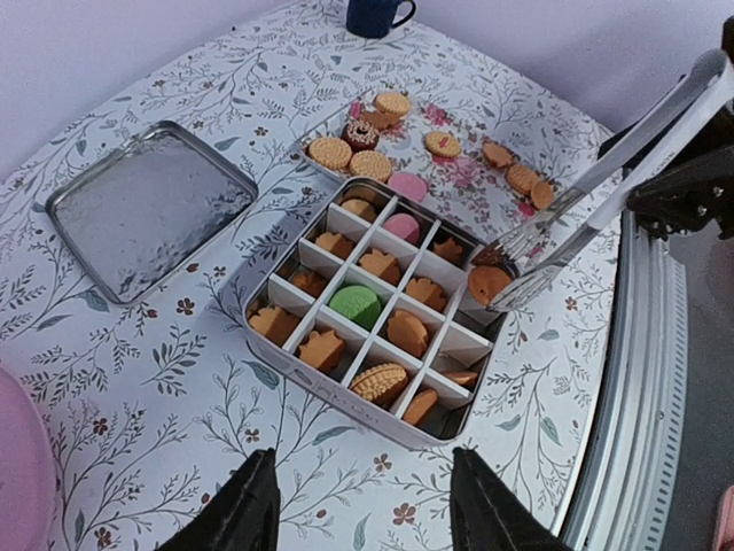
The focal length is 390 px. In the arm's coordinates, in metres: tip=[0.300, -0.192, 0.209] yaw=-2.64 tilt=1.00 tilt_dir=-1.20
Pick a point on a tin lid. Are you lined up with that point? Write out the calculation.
Tin lid: at (149, 207)
Where the gripper would land if lowered vertically: (311, 476)
Gap right in the picture ≈ -0.182 m
Gap up in the picture ≈ 0.236 m
Picture right, in the arm's axes = (cos(yaw), sin(yaw)) = (cos(-2.64), sin(-2.64)) = (-0.877, -0.481)
Picture up, in the arm's axes = (-sin(yaw), cos(yaw)) = (0.481, -0.877)
Move = gap right * picture right + gap up * picture up = -0.182 * (-0.877, -0.481) + 0.236 * (0.481, -0.877) = (0.273, -0.119) m
New position = tip + move = (0.300, -0.192) + (0.273, -0.119) = (0.573, -0.311) m
Distance to move = sqrt(0.273^2 + (-0.119)^2) = 0.298 m
Lined up (within 0.02 m)? 0.298 >= 0.02, so no
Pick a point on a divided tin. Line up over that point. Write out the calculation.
Divided tin: at (274, 300)
Where the gripper would land if lowered vertically: (311, 476)
Gap right in the picture ≈ -0.037 m
Gap up in the picture ≈ 0.131 m
Picture right, in the arm's axes = (cos(yaw), sin(yaw)) = (cos(-2.64), sin(-2.64)) = (-0.877, -0.481)
Picture up, in the arm's axes = (-sin(yaw), cos(yaw)) = (0.481, -0.877)
Move = gap right * picture right + gap up * picture up = -0.037 * (-0.877, -0.481) + 0.131 * (0.481, -0.877) = (0.095, -0.097) m
New position = tip + move = (0.300, -0.192) + (0.095, -0.097) = (0.395, -0.289) m
Distance to move = sqrt(0.095^2 + (-0.097)^2) = 0.136 m
Lined up before the move (within 0.02 m)? 0.136 >= 0.02, so no
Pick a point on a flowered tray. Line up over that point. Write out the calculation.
Flowered tray: at (460, 178)
Where the gripper would land if lowered vertically: (311, 476)
Gap right in the picture ≈ 0.159 m
Gap up in the picture ≈ 0.325 m
Picture right, in the arm's axes = (cos(yaw), sin(yaw)) = (cos(-2.64), sin(-2.64)) = (-0.877, -0.481)
Picture up, in the arm's axes = (-sin(yaw), cos(yaw)) = (0.481, -0.877)
Move = gap right * picture right + gap up * picture up = 0.159 * (-0.877, -0.481) + 0.325 * (0.481, -0.877) = (0.017, -0.362) m
New position = tip + move = (0.300, -0.192) + (0.017, -0.362) = (0.317, -0.554) m
Distance to move = sqrt(0.017^2 + (-0.362)^2) = 0.362 m
Lined up before the move (within 0.02 m)? 0.362 >= 0.02, so no
